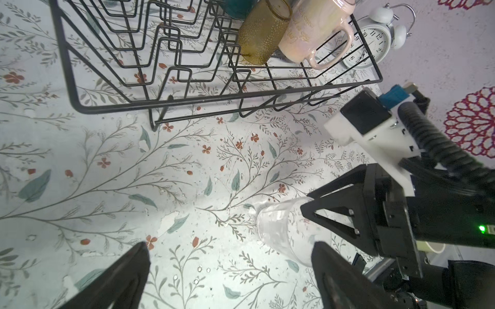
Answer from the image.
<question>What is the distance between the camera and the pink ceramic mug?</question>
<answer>29.5 cm</answer>
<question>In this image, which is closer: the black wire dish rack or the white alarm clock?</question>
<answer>the black wire dish rack</answer>
